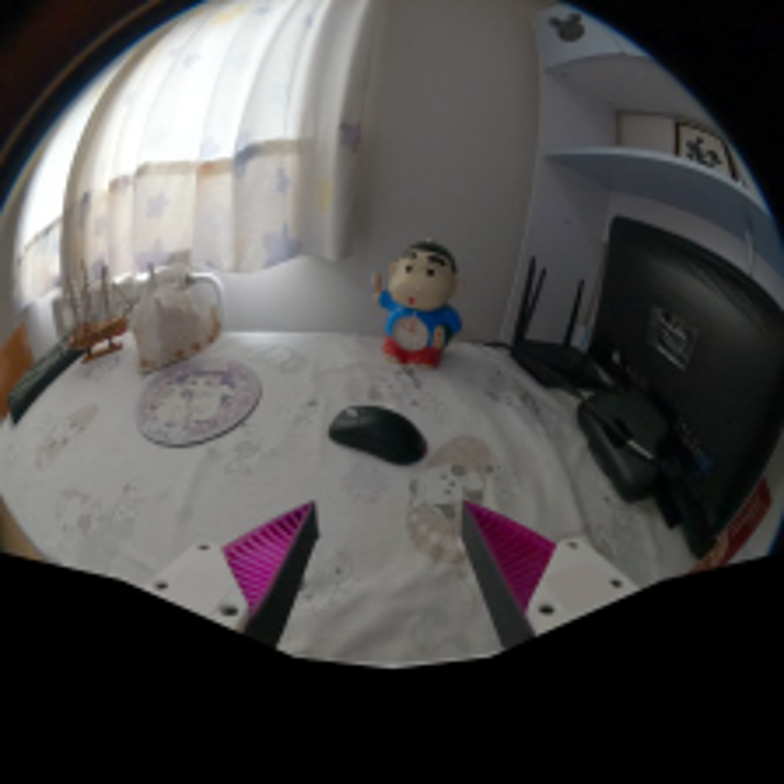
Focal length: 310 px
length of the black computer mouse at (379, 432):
110 mm
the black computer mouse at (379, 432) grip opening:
57 mm
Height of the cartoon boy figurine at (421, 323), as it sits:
206 mm
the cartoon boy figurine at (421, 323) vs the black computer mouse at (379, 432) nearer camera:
the black computer mouse
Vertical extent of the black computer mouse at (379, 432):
34 mm
